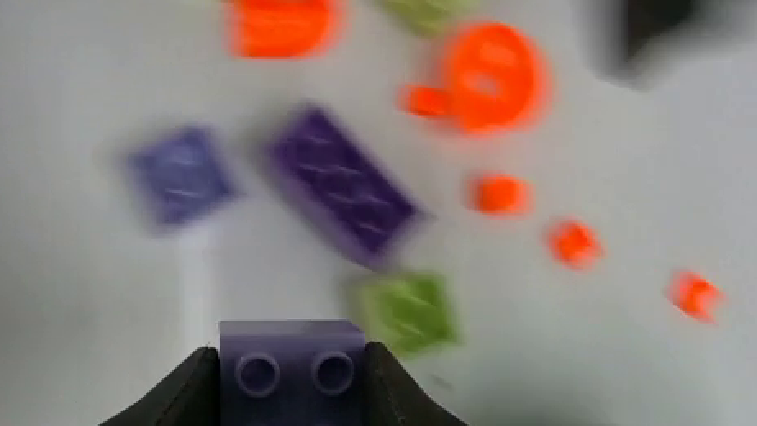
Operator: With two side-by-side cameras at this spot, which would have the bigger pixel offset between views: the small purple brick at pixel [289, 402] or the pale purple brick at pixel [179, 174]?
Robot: The small purple brick.
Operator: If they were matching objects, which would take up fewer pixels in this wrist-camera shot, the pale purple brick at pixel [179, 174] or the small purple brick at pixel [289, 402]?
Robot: The pale purple brick.
